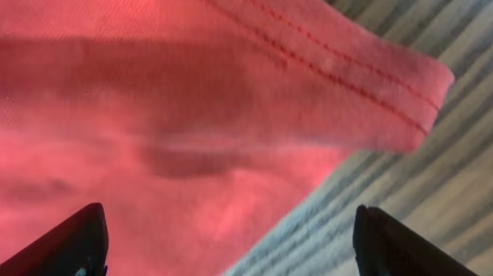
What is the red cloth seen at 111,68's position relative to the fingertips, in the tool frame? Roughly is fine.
Left by 3 cm / up by 3 cm / forward by 2 cm.
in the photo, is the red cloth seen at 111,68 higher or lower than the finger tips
Higher.
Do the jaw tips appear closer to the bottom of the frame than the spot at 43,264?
No.
